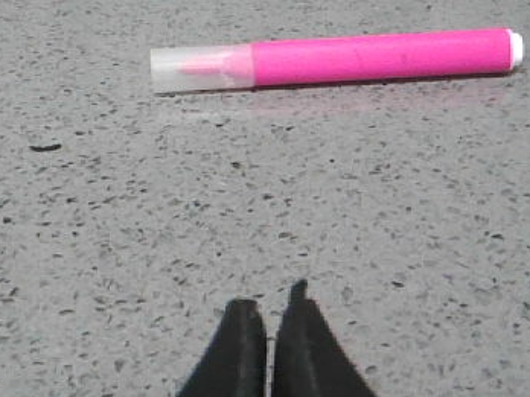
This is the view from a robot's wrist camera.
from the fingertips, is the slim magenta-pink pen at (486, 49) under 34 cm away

yep

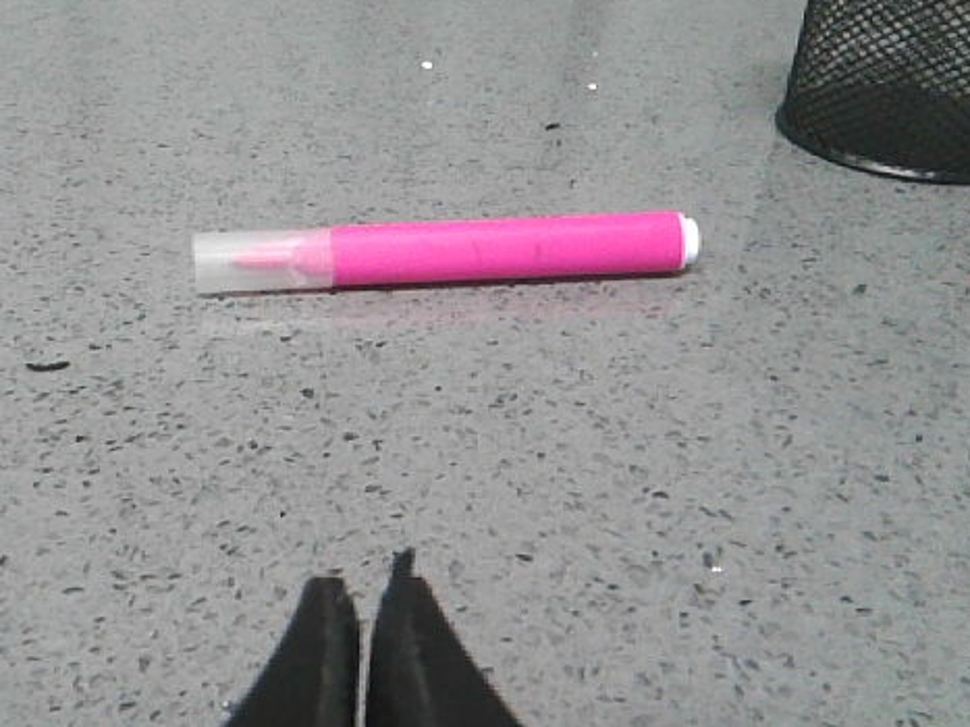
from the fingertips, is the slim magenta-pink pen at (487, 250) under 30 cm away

yep

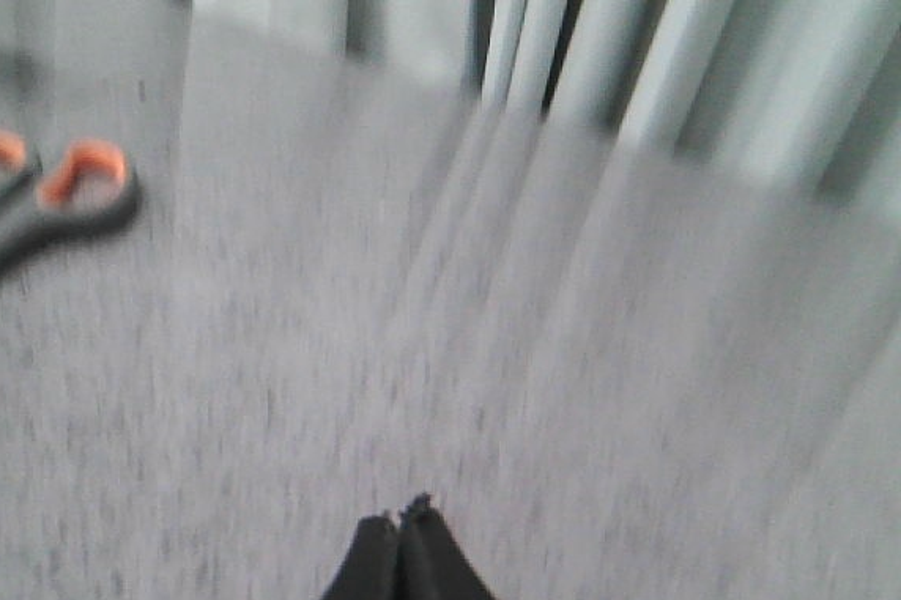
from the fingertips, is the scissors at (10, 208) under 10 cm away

nope

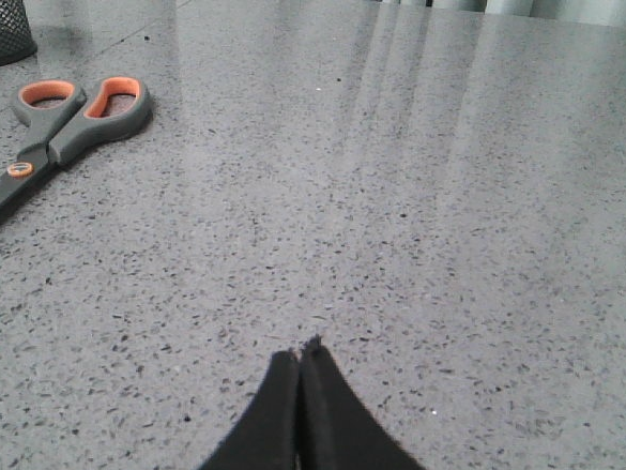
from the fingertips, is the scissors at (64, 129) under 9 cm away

nope

